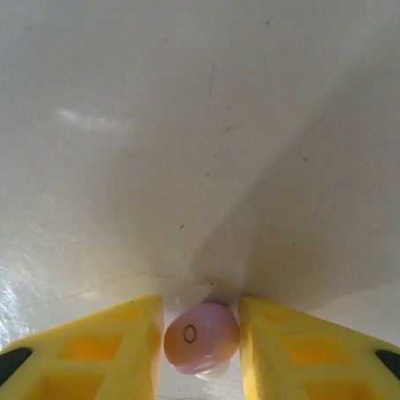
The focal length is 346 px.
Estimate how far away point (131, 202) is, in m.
0.077
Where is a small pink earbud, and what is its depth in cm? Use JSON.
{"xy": [200, 336], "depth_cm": 8.4}
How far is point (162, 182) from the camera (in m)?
0.073
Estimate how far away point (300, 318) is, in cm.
7.6
